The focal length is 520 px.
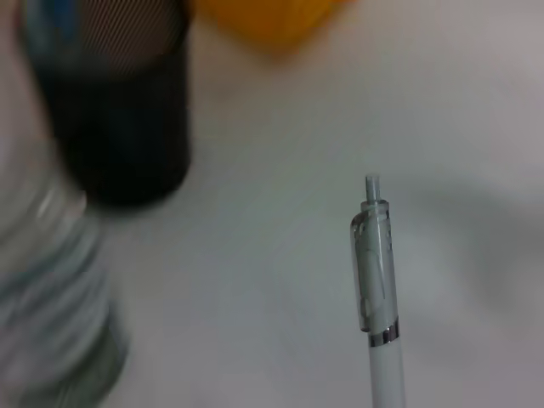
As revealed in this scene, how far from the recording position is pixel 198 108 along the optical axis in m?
0.353

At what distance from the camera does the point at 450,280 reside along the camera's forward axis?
30.2 centimetres

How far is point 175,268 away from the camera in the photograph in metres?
0.293

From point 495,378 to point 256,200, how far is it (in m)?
0.164

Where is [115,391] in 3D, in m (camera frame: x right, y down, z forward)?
(-0.074, 0.091, 0.257)

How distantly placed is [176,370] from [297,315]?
69mm

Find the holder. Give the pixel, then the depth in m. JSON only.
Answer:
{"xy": [119, 102], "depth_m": 0.247}

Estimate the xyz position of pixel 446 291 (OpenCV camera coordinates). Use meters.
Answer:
(0.103, 0.049, 0.298)

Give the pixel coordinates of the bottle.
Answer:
(50, 288)

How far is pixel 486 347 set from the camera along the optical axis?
0.930 ft

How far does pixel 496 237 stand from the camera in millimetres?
319

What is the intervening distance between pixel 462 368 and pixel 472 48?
0.248m

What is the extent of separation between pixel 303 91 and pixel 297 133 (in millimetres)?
38

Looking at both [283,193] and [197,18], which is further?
[197,18]

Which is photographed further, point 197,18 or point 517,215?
point 197,18

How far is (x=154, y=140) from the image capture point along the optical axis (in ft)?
0.924

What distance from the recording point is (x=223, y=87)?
364 mm

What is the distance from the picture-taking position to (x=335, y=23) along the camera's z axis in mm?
405

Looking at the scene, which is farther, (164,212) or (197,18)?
(197,18)
